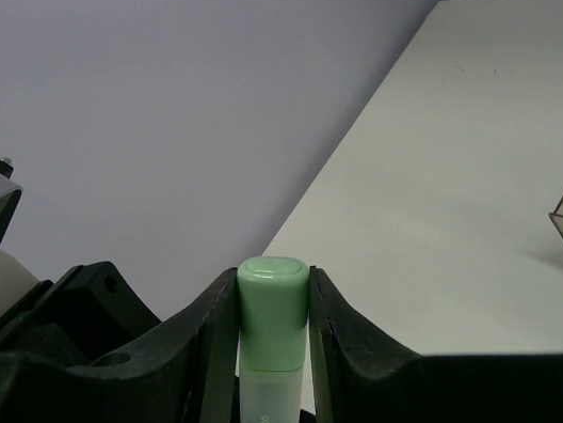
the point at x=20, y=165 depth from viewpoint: 475 millimeters
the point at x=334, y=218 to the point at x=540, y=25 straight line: 337 millimeters
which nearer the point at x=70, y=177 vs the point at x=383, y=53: The point at x=70, y=177
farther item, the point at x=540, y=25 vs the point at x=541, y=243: The point at x=540, y=25
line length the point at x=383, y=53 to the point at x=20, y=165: 536 millimeters
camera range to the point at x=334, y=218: 565 millimeters
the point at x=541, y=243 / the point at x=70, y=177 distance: 504 millimeters
